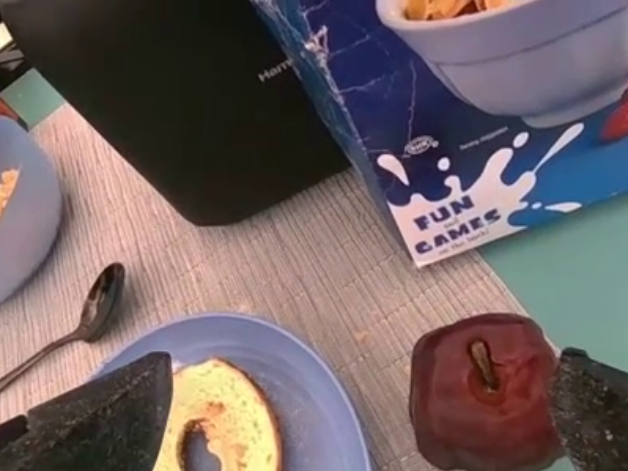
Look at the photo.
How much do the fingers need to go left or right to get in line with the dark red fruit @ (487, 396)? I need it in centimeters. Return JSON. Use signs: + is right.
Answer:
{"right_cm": 5.1}
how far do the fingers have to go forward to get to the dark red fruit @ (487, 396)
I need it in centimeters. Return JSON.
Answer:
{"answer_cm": 5.2}
